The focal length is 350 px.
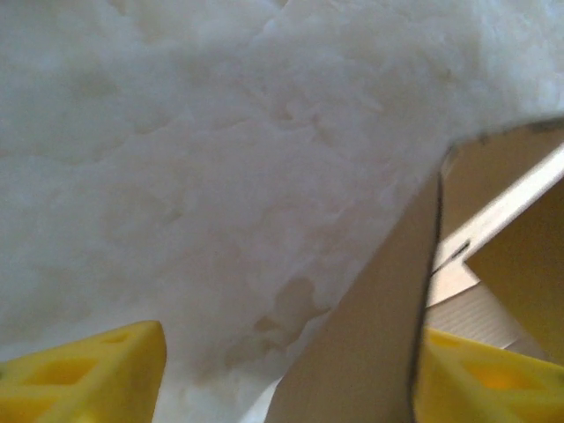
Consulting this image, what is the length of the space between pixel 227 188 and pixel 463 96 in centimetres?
21.1

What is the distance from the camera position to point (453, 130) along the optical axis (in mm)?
258

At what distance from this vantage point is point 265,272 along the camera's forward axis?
179 mm

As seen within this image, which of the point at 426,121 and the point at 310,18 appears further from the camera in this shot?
the point at 426,121

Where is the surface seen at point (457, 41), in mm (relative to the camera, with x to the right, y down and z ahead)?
(149, -141, 281)

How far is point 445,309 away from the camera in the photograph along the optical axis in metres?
0.22

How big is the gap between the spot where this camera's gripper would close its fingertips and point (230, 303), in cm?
7.9

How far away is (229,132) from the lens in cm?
18.6

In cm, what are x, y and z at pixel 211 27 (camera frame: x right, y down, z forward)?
(-3.6, -10.5, 19.3)

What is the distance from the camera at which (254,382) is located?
16.6 centimetres

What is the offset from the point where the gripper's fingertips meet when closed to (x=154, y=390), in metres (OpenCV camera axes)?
(-0.033, 0.012, -0.004)

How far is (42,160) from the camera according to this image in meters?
0.15

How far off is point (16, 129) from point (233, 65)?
0.11 meters

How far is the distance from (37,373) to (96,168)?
10.8 centimetres

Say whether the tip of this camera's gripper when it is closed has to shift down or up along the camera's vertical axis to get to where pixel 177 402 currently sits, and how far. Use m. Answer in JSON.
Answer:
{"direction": "down", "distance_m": 0.049}

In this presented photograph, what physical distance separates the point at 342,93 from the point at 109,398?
206 millimetres

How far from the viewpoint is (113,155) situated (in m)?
0.16

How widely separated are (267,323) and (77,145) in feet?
0.40

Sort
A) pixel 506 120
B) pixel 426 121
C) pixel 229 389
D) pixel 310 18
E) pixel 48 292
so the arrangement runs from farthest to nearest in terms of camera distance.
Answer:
1. pixel 506 120
2. pixel 426 121
3. pixel 310 18
4. pixel 229 389
5. pixel 48 292

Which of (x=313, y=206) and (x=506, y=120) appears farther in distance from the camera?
(x=506, y=120)

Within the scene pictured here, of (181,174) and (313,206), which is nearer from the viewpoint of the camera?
(181,174)

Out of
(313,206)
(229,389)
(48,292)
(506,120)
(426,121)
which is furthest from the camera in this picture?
(506,120)

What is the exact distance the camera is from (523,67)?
31.3cm

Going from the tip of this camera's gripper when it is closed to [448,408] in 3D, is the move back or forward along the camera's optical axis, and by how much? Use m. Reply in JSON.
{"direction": "back", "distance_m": 0.026}

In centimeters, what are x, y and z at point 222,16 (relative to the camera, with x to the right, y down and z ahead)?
(-3.1, -11.4, 19.7)

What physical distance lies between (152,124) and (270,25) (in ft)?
0.33

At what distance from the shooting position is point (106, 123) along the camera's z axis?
0.530ft
